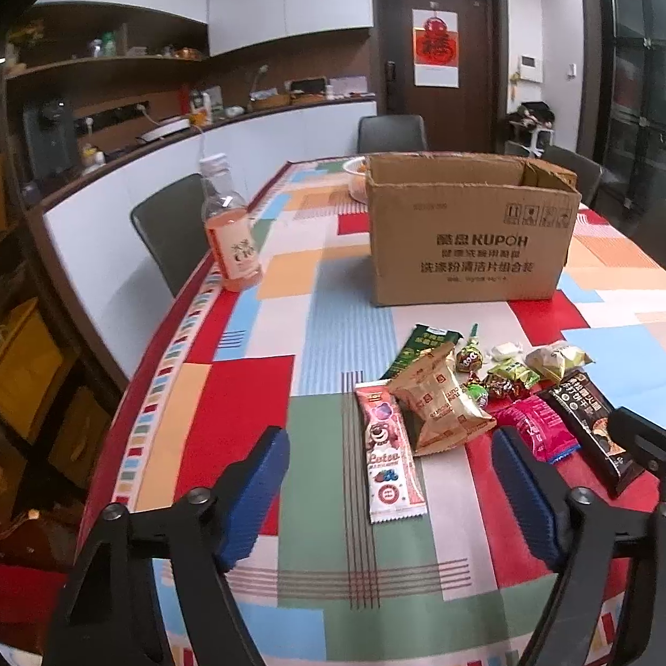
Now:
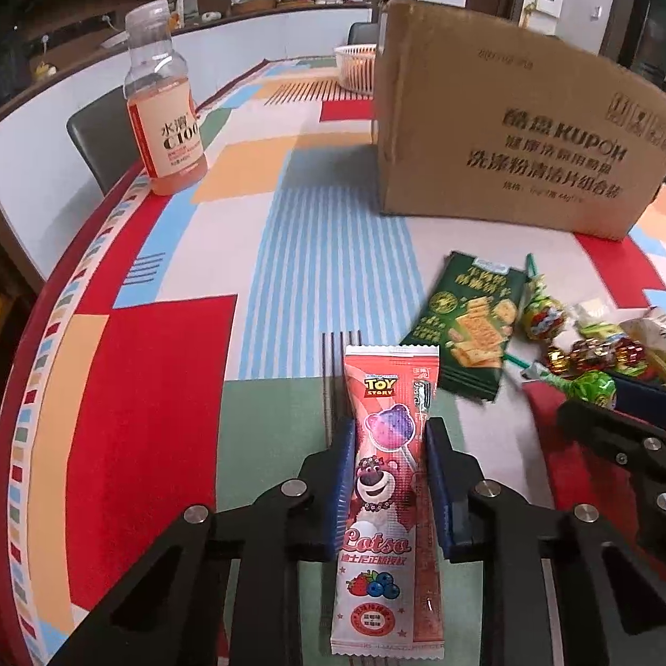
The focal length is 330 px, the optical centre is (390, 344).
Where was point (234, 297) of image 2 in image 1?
[293, 356]
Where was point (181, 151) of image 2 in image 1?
[246, 262]
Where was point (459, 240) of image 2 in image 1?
[424, 316]
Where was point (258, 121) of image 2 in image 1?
[292, 234]
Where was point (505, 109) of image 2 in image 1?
[436, 236]
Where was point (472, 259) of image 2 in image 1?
[426, 328]
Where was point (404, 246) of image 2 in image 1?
[388, 324]
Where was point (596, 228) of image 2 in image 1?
[523, 294]
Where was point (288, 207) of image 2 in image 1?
[320, 303]
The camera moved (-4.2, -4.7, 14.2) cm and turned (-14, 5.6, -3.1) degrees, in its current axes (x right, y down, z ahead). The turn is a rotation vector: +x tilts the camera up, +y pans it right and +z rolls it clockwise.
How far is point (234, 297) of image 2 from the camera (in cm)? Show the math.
Match in image 1: (293, 356)
Lens distortion: too large to triangulate
Depth ≈ 17.4 cm
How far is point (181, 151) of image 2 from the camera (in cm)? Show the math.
Match in image 1: (246, 262)
Lens distortion: too large to triangulate
Depth ≈ 21.3 cm
